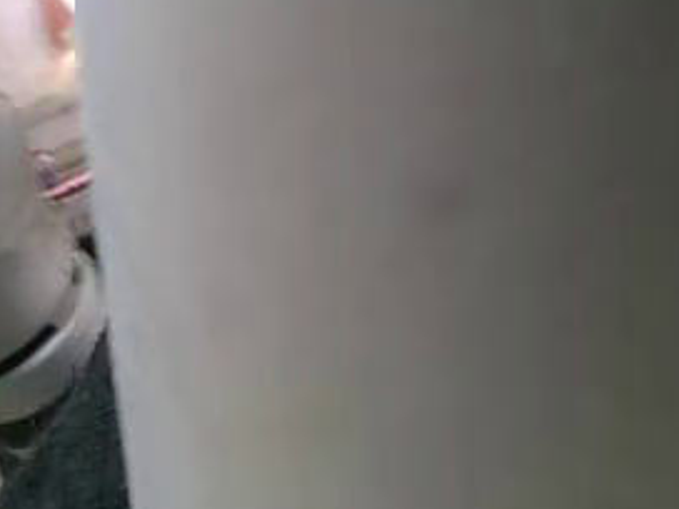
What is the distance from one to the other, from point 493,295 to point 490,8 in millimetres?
13

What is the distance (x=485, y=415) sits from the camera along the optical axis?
4.9cm

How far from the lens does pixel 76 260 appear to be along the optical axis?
0.340m

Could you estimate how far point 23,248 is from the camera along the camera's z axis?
31.1 centimetres

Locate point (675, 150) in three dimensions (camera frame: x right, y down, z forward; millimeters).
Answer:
(14, -4, 42)

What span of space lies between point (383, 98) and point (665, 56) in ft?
0.038

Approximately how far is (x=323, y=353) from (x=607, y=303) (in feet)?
0.046

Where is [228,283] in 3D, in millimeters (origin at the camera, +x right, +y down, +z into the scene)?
(-6, 1, 51)

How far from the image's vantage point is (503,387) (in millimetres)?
48

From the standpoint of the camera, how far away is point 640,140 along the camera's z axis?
4.2cm

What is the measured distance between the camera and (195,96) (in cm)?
4.8

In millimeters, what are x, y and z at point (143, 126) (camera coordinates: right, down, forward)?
(-10, -7, 51)

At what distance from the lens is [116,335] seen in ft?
0.208

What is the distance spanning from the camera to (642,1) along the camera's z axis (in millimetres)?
39

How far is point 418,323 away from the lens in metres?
0.047
